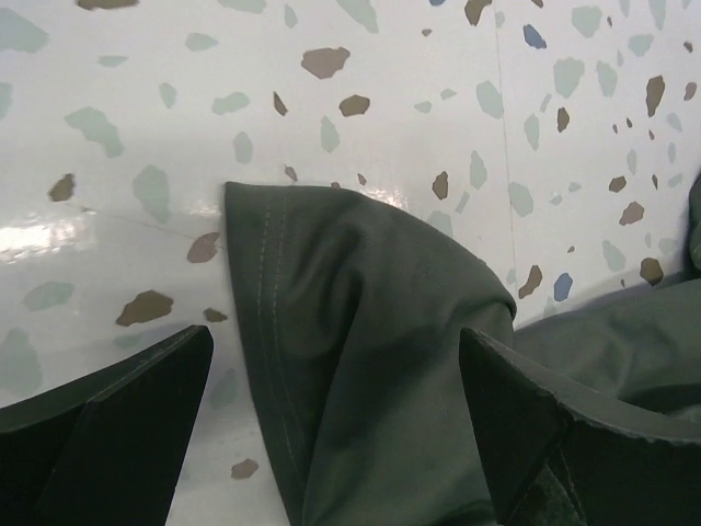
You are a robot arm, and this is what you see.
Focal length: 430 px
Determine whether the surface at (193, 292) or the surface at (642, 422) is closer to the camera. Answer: surface at (642, 422)
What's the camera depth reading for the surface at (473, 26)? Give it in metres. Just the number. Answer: 0.196
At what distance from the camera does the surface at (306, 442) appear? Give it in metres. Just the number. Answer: 0.175
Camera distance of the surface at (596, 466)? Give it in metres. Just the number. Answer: 0.066
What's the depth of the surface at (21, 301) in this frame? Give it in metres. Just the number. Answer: 0.138
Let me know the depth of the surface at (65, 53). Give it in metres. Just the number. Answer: 0.138
